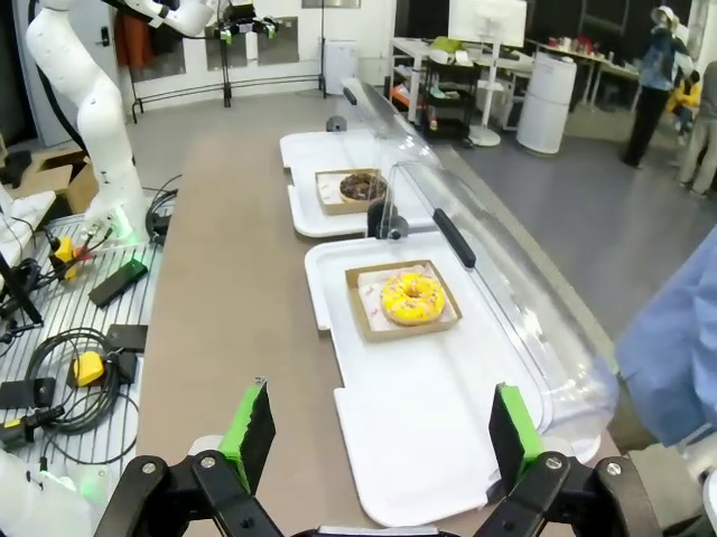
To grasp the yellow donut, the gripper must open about 0.092 m.
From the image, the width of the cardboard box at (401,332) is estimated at 0.145 m.
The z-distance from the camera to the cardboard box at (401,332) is 0.546 m.
